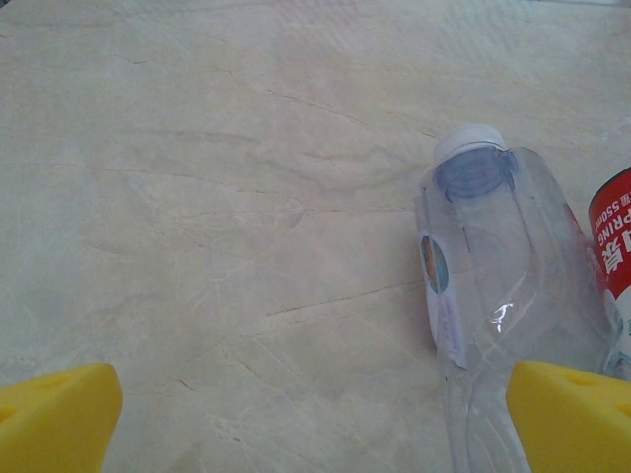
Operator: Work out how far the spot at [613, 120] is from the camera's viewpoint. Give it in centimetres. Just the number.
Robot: 25
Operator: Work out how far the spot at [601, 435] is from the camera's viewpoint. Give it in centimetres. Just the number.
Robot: 7
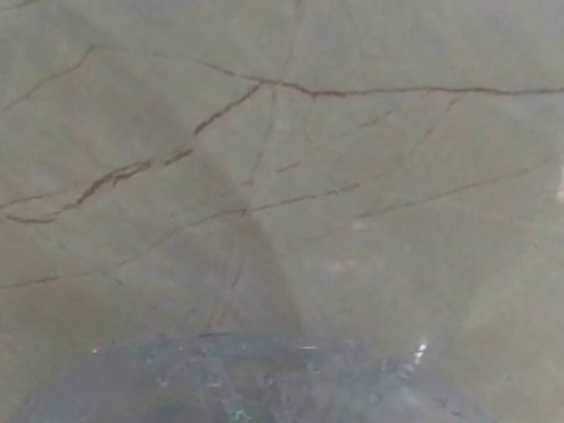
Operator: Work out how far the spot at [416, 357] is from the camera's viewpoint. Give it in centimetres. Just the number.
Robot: 11
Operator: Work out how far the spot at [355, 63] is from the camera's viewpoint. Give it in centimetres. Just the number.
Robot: 9
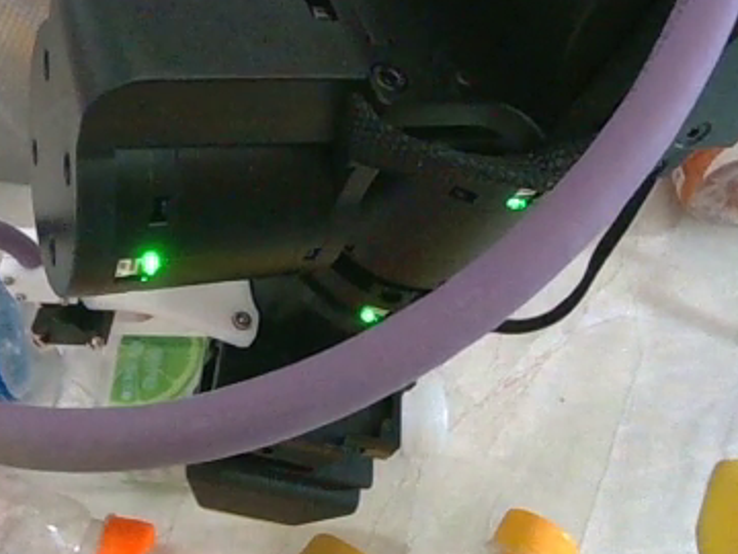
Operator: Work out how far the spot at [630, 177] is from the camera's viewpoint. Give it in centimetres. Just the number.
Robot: 9
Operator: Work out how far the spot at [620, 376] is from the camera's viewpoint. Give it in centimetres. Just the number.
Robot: 40
